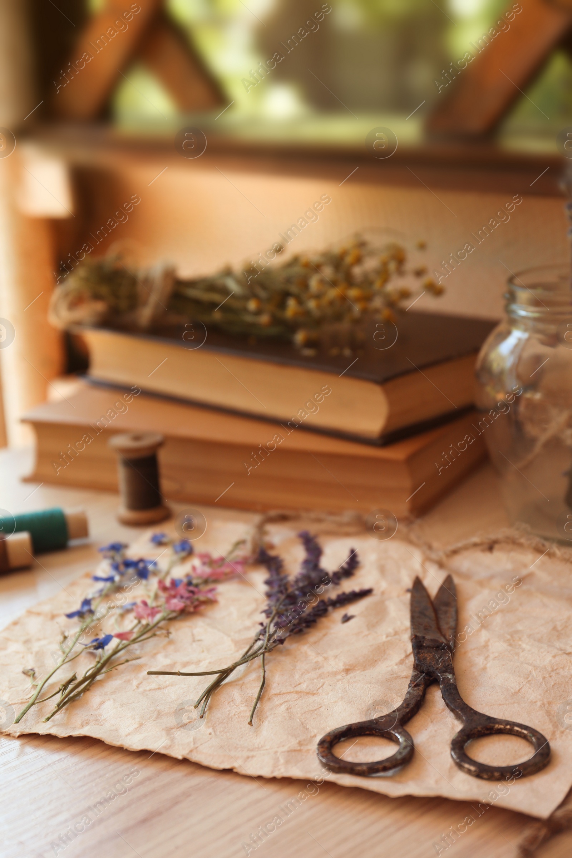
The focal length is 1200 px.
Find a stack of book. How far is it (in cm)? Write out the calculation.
Pixel: (278, 415)
Opposite edges: (24, 419), (473, 415)
Apparent size = sqrt((473 - 24)^2 + (419 - 415)^2) = 449 px
Real size: about 22.6 cm
Depth = focal length * real size / apparent size = 1200 * 22.6 / 449 = 60.4 cm
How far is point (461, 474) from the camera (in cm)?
61.7
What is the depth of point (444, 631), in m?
0.457
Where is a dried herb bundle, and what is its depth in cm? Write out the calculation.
Pixel: (250, 292)
Opposite edges: (54, 303), (438, 286)
Apparent size = sqrt((438 - 54)^2 + (303 - 286)^2) = 384 px
Real size: about 20.9 cm
Depth = focal length * real size / apparent size = 1200 * 20.9 / 384 = 65.3 cm
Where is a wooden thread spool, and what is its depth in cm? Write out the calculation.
Pixel: (139, 478)
Opposite edges: (134, 432), (144, 523)
Apparent size = sqrt((144 - 134)^2 + (523 - 432)^2) = 92 px
Real size: about 4.4 cm
Depth = focal length * real size / apparent size = 1200 * 4.4 / 92 = 57.4 cm
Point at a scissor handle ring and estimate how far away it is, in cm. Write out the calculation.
Pixel: (367, 730)
Opposite edges: (317, 753), (413, 740)
Apparent size = sqrt((413 - 317)^2 + (753 - 740)^2) = 97 px
Real size: about 3.3 cm
Depth = focal length * real size / apparent size = 1200 * 3.3 / 97 = 40.8 cm
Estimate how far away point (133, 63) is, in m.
0.862
